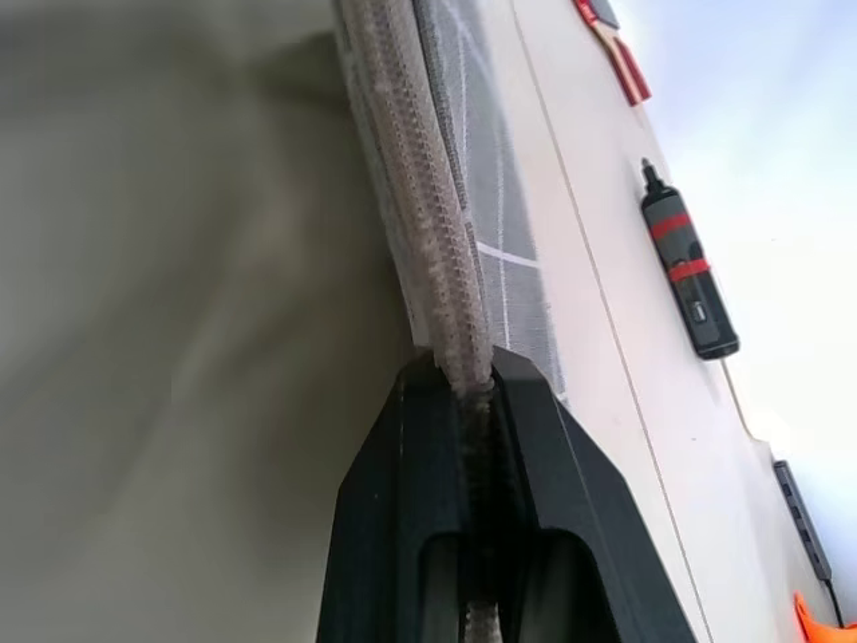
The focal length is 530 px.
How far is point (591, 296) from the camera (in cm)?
28.0
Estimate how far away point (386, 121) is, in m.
0.07
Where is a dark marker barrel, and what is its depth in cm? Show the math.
Position in the image: (671, 227)
Edge pixels: (663, 266), (702, 251)
Apparent size = √((702 - 663)² + (266 - 251)²) = 42 px
Physical size ≈ 3.4 cm
Depth = focal length · physical size / apparent size = 530 · 3.4 / 42 = 42.9 cm
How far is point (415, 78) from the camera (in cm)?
7.1
